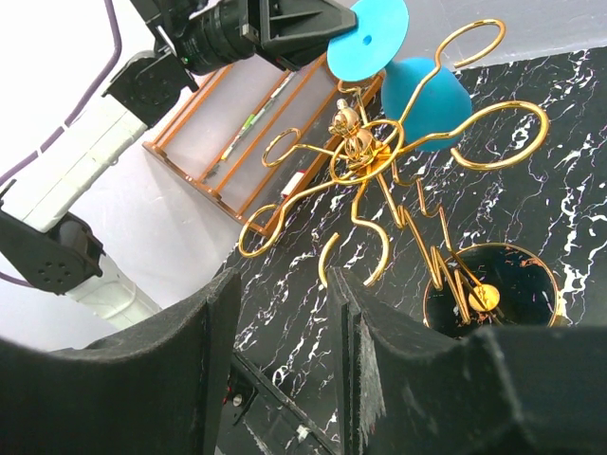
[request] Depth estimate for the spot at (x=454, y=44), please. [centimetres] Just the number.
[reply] 73.1
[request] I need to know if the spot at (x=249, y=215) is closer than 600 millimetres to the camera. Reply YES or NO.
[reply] NO
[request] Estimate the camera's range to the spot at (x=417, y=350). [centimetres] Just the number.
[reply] 6.5
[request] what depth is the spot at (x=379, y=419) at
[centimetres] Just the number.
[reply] 7.5
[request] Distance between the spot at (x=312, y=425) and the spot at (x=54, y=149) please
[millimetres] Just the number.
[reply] 484
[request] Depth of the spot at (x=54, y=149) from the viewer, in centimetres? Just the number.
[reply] 40.9
